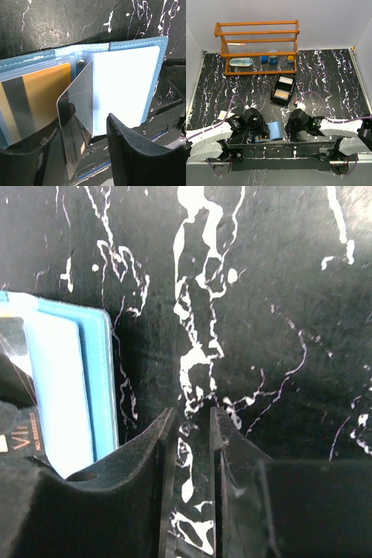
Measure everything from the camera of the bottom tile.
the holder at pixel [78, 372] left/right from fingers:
2 in to the left.
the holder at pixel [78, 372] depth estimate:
6 in.
